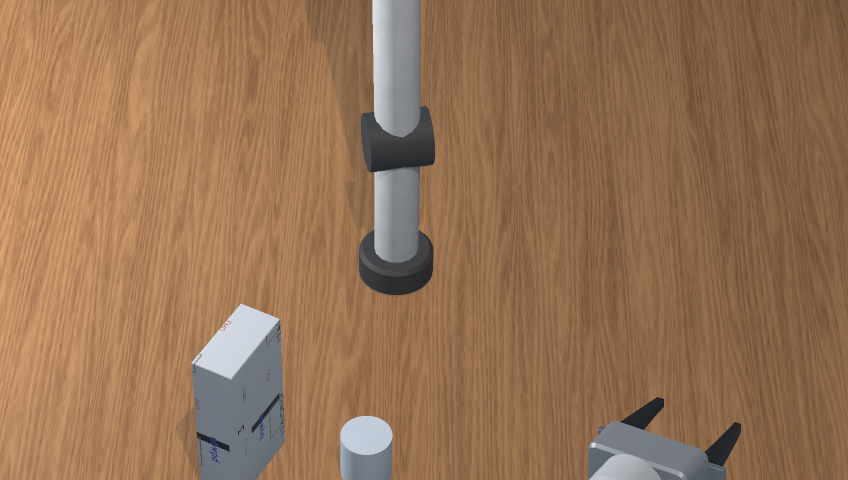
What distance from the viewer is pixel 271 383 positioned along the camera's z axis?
211.7 cm

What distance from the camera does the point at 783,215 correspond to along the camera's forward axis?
2450 millimetres

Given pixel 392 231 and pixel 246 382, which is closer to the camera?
pixel 246 382

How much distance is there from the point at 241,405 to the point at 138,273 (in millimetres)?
345

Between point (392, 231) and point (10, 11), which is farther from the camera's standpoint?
point (10, 11)

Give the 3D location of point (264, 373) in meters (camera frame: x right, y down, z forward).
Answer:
(-0.147, 0.123, 2.093)

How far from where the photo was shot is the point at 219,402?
6.754ft

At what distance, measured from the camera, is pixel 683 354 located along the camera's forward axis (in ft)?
7.535

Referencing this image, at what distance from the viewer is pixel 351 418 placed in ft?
7.302

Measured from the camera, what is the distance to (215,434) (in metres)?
2.094

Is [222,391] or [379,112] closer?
[222,391]

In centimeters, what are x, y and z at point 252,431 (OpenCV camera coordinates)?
(-16.0, 17.9, 211.5)

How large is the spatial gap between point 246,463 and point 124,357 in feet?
0.727

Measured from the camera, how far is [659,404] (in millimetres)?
2059

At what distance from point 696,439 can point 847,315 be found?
0.798 ft

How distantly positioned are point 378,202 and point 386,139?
3.75 inches

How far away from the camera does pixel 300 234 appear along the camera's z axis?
7.921ft

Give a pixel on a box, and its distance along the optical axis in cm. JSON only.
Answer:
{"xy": [239, 397], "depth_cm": 205.9}
